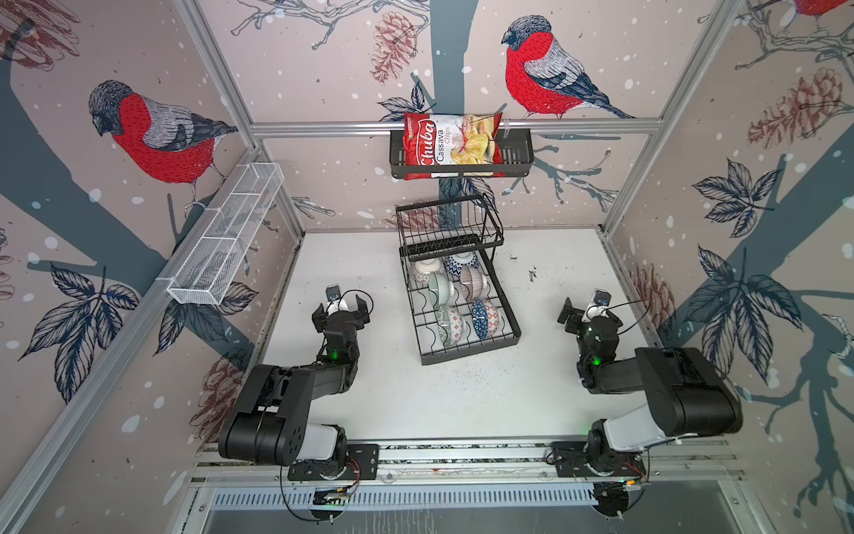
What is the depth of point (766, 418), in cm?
67.6
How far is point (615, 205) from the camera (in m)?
1.188
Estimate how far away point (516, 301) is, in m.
1.048
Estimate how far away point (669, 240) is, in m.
0.938
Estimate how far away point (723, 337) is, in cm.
77.1
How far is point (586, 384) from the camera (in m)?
0.705
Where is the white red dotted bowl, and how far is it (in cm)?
(425, 268), 103.3 cm
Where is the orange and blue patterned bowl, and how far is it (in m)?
(455, 262), 1.048 m
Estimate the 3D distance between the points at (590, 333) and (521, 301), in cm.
33.2
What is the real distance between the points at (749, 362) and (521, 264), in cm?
60.5
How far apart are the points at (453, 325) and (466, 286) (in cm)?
21.3
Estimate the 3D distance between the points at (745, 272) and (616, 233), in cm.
55.6
